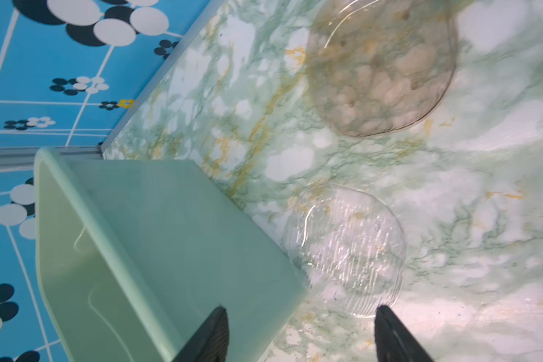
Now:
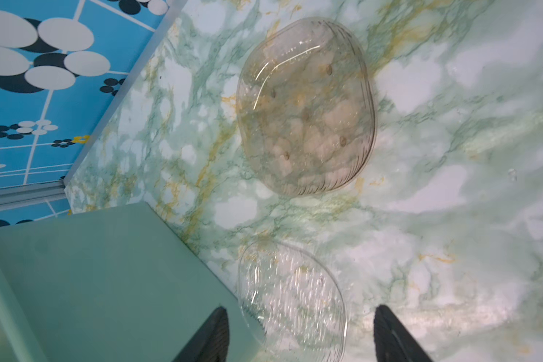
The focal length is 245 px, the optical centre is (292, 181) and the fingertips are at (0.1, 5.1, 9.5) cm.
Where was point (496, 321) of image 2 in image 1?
out of view
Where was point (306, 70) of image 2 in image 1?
[380, 16]
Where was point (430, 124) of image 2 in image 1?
[510, 61]
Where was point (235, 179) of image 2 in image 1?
[292, 131]
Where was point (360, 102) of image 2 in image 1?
[437, 44]
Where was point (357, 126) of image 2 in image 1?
[431, 69]
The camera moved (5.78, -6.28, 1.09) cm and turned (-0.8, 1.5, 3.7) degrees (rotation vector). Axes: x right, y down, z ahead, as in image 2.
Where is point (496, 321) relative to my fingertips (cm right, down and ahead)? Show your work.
In image 1: out of view, so can't triangulate
Depth by eye ≈ 18.8 cm
Right of the camera ≈ 15.6 cm
Down from the camera ≈ 10.1 cm
From the fingertips = (right, down, depth) - fingertips = (15.6, 10.1, 18.8) - (0.1, 5.1, 9.5) = (15.5, 5.0, 9.3) cm
Between the fingers? no
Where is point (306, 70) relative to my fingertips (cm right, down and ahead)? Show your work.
In image 1: (380, 16)
Lens distortion: small, but non-square pixels can throw off triangulation
Depth by eye ≈ 23.3 cm
Right of the camera ≈ 1.2 cm
Down from the camera ≈ -9.9 cm
From the fingertips = (right, down, depth) - fingertips = (1.2, -9.9, 23.3) - (0.1, 5.1, 9.5) = (1.1, -15.0, 13.8) cm
Between the fingers? no
